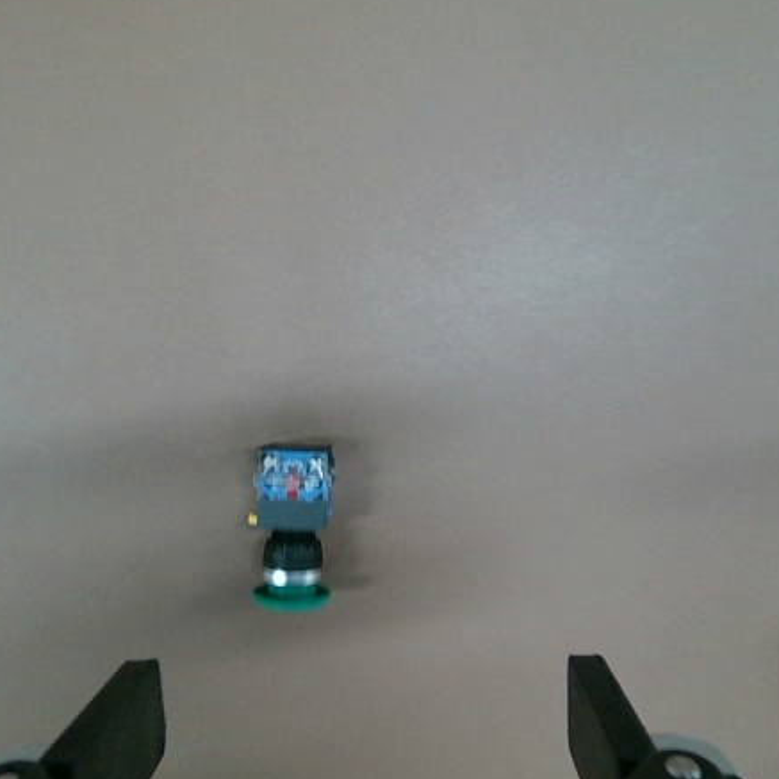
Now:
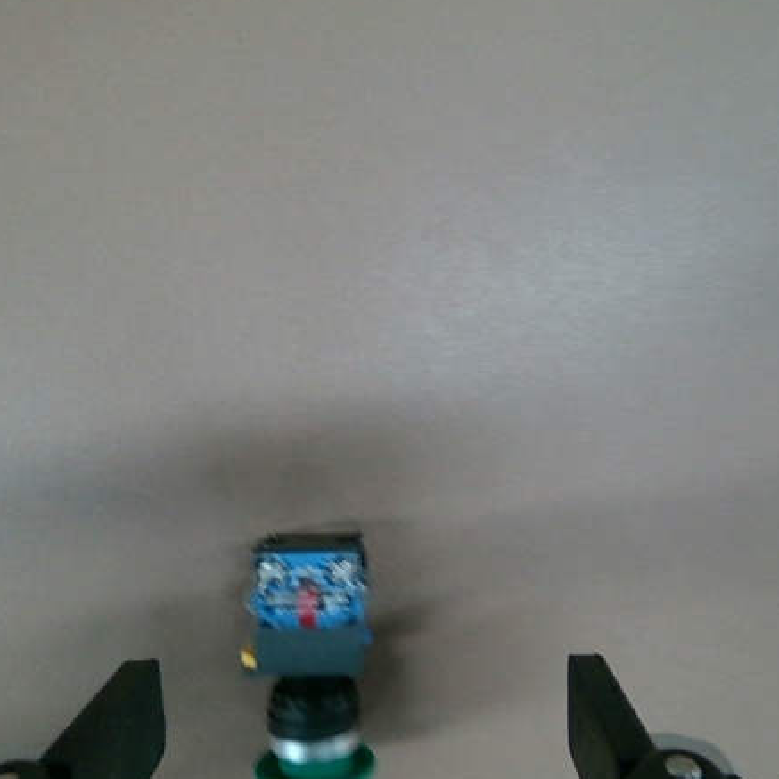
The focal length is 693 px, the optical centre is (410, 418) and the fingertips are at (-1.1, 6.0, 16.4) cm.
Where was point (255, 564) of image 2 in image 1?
[261, 457]
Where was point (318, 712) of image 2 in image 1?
[296, 553]
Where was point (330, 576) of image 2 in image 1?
[309, 468]
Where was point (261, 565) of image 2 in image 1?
[265, 458]
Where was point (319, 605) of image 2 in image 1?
[301, 485]
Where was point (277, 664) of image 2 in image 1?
[271, 522]
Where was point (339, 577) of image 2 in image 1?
[315, 468]
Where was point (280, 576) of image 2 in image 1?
[276, 466]
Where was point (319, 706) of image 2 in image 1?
[297, 550]
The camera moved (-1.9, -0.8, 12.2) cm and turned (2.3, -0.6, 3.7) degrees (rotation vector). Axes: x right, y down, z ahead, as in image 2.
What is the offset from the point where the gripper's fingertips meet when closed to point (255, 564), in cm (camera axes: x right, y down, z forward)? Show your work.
In image 1: (261, 457)
Lens distortion: small
Without the rotation = (261, 457) rotated by (-2.3, 0.6, -3.7) degrees = (272, 494)
Parallax in y = 494 − 564 = -70 px
Pixels from centre = 494 − 418 = 76 px
Depth = (focal length × move down − pixels from centre × move ahead) / parallax = (693 × (-0.8) − 76 × 12.2) / (-70) = (-554.4 − 927.2) / (-70) = -1481.6 / (-70) = 21.2 cm
Right of the camera = (x − centre x) × depth / focal length = (255 − 410) × 21.2 / 693 = -4.7 cm
Down from the camera = (y − centre y) × depth / focal length = (564 − 418) × 21.2 / 693 = 4.5 cm
Offset = (right, down, depth) − fingertips = (-4.7, 4.5, 21.2) − (-1.1, 6.0, 16.4) = (-3.6, -1.5, 4.8) cm
Would closing now pinch that exact spot? no
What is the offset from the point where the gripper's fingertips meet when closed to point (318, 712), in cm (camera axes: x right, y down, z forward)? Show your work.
In image 1: (296, 553)
Lens distortion: small
Without the rotation = (296, 553) rotated by (-2.3, 0.6, -3.7) degrees = (312, 589)
Parallax in y = 589 − 712 = -123 px
Pixels from centre = 589 − 418 = 171 px
Depth = (focal length × move down − pixels from centre × move ahead) / parallax = (693 × (-0.8) − 171 × 12.2) / (-123) = (-554.4 − 2086.2) / (-123) = -2640.6 / (-123) = 21.5 cm
Right of the camera = (x − centre x) × depth / focal length = (318 − 410) × 21.5 / 693 = -2.9 cm
Down from the camera = (y − centre y) × depth / focal length = (712 − 418) × 21.5 / 693 = 9.1 cm
Offset = (right, down, depth) − fingertips = (-2.9, 9.1, 21.5) − (-1.1, 6.0, 16.4) = (-1.8, 3.1, 5.1) cm
Would closing now pinch that exact spot? no
